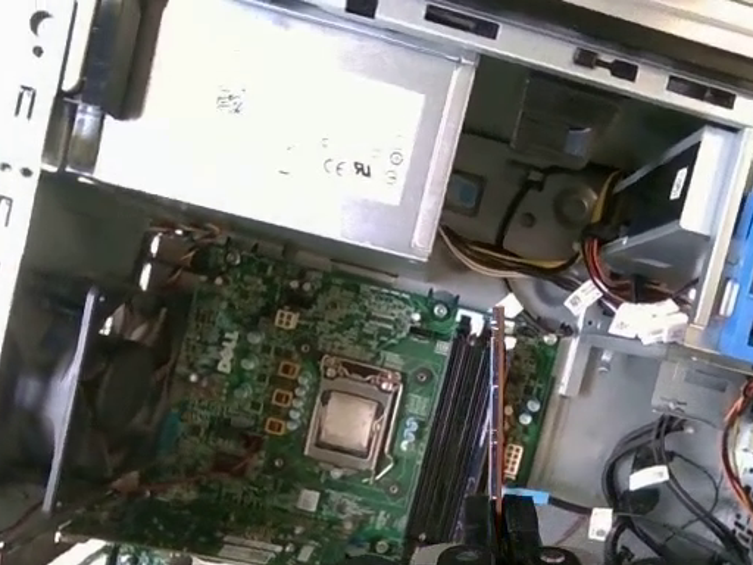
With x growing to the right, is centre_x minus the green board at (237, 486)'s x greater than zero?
Yes.
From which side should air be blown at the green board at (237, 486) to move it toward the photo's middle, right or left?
Left.
